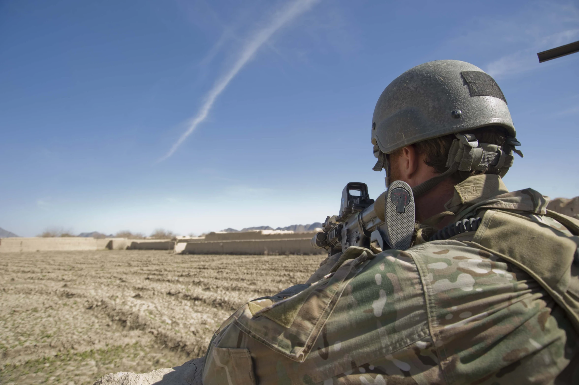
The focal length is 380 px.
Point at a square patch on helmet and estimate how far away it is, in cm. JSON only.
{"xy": [482, 84], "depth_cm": 71.9}
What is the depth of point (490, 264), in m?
0.481
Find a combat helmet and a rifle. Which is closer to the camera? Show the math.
Combat helmet: at (443, 115), depth ≈ 69.7 cm
Rifle: at (369, 219), depth ≈ 80.1 cm
Comparison: 69.7 < 80.1
Answer: combat helmet
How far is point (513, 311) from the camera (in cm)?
45.5
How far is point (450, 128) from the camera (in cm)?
68.4
